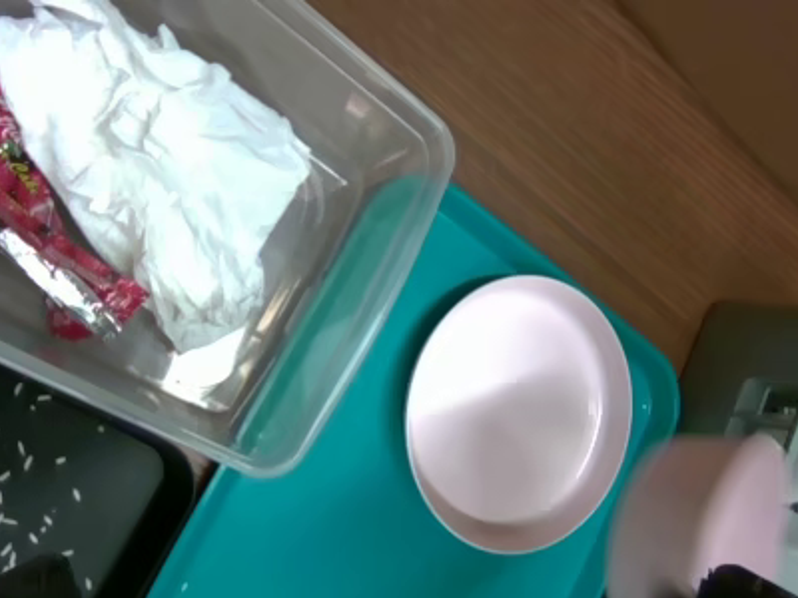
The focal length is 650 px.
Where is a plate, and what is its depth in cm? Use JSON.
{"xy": [519, 395], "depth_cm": 45.1}
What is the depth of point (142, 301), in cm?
31.6
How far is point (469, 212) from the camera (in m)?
0.42
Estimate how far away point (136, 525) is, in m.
0.35
